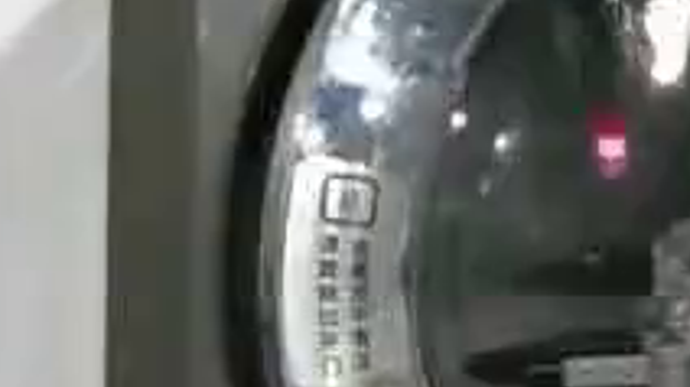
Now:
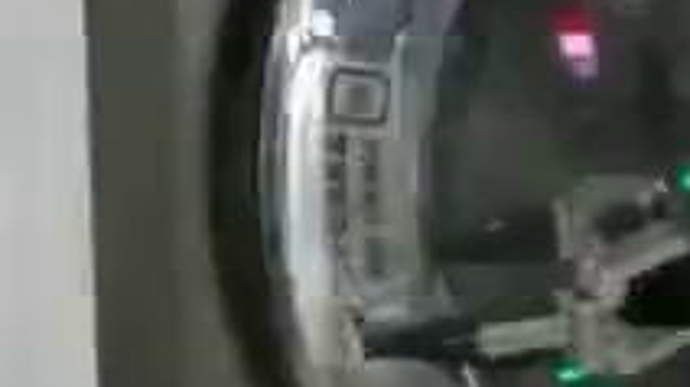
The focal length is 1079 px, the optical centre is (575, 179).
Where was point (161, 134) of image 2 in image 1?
[175, 226]
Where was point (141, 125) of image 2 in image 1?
[157, 216]
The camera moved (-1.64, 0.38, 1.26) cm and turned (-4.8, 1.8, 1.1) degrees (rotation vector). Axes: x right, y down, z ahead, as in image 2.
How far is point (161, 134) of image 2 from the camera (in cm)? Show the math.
Match in image 1: (175, 226)
Lens distortion: small
Without the rotation = (175, 226) rotated by (4.8, -1.8, -1.1) degrees = (136, 144)
Disparity in x = 136 - 161 = -25 px
Pixels from centre = 136 - 575 = -439 px
Depth = (focal length * move right - pixels from centre * move ahead) / disparity = (1079 * (-1.64) - (-439) * 1.26) / (-25) = (-1769.56 - (-553.14)) / (-25) = -1216.42 / (-25) = 48.7 cm
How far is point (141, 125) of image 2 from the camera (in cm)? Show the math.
Match in image 1: (157, 216)
Lens distortion: small
Without the rotation = (157, 216) rotated by (4.8, -1.8, -1.1) degrees = (117, 134)
Disparity in x = 117 - 141 = -24 px
Pixels from centre = 117 - 575 = -458 px
Depth = (focal length * move right - pixels from centre * move ahead) / disparity = (1079 * (-1.64) - (-458) * 1.26) / (-24) = (-1769.56 - (-577.08)) / (-24) = -1192.48 / (-24) = 49.7 cm
